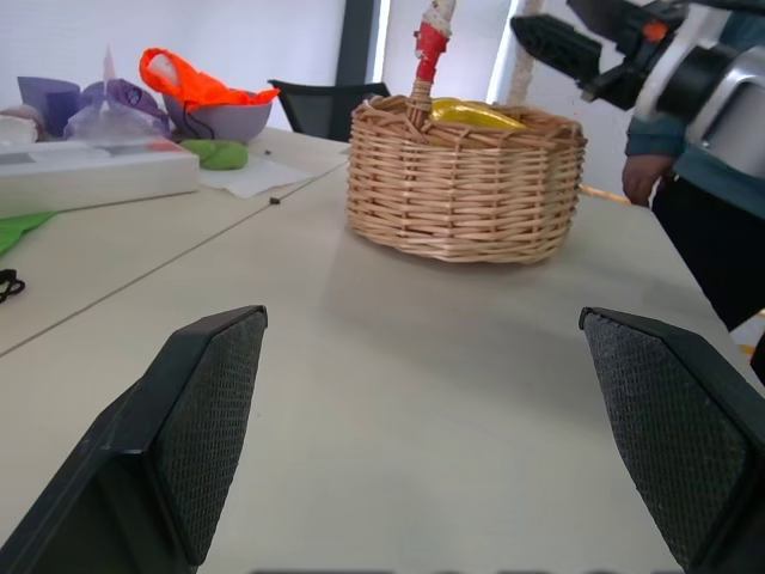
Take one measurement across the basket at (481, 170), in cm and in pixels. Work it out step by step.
Real size ≈ 19.6 cm
Edge pixels: (380, 98), (567, 231)
Size in pixels = √((567 − 380)² + (231 − 98)²) = 229 px
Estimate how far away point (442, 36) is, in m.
0.305
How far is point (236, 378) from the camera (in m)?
0.084
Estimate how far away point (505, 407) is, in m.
0.235
